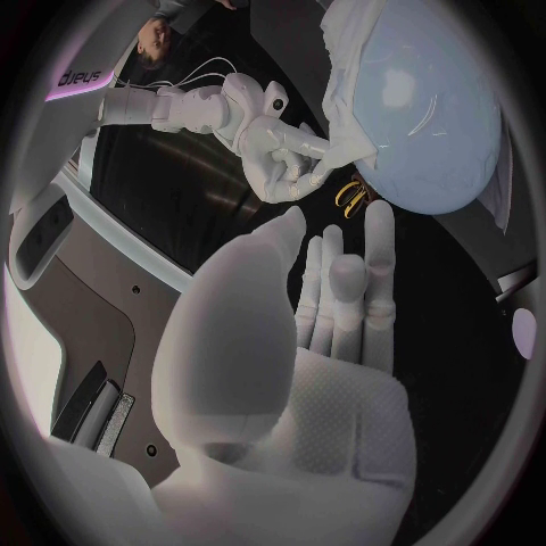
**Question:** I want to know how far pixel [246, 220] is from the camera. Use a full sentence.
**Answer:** Pixel [246, 220] lies at roughly 1314 millimetres from the camera.

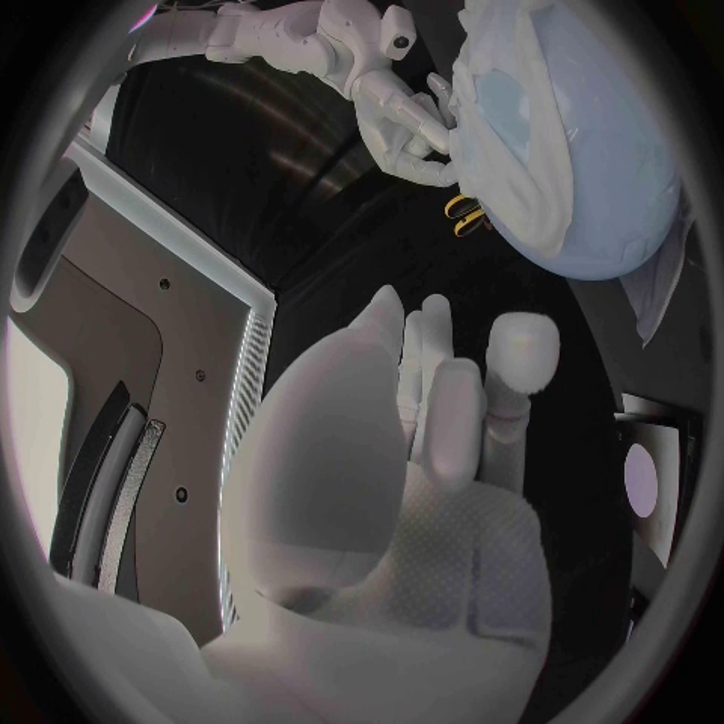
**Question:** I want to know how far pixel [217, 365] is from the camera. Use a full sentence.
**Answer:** Pixel [217, 365] lies at roughly 1187 millimetres from the camera.

